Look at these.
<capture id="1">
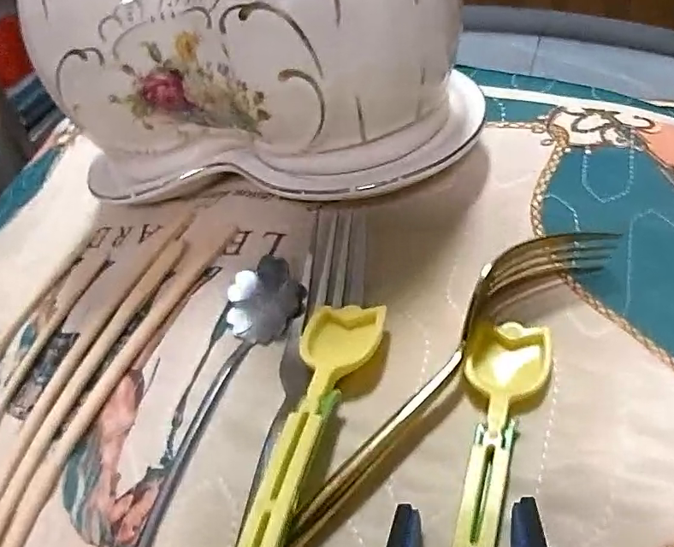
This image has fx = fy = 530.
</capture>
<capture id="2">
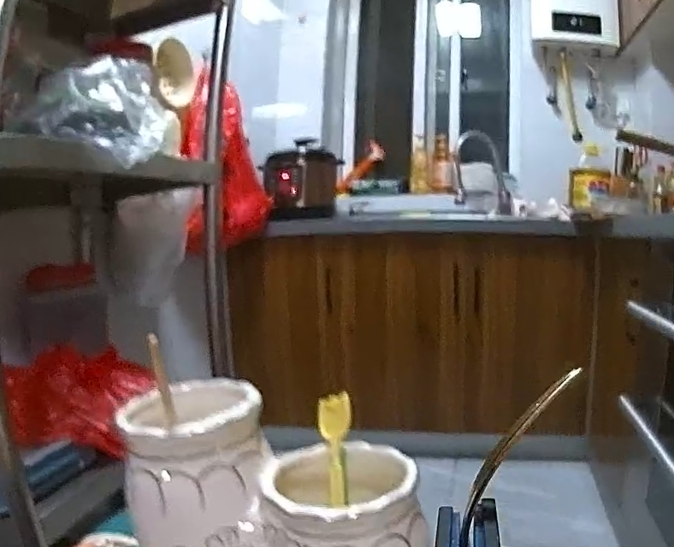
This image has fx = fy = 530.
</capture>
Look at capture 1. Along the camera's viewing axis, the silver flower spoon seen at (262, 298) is 17.6 cm out.
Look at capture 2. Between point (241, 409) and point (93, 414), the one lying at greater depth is point (93, 414).
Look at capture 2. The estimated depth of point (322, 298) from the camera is 170.3 cm.
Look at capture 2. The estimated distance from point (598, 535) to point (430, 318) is 81.6 cm.
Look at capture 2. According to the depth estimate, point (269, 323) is 176.4 cm from the camera.
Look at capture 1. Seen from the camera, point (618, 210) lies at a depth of 17.3 cm.
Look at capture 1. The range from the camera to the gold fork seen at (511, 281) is 15.1 cm.
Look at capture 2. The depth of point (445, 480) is 148.3 cm.
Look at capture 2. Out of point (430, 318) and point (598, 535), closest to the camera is point (598, 535).
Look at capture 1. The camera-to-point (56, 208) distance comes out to 27.3 cm.
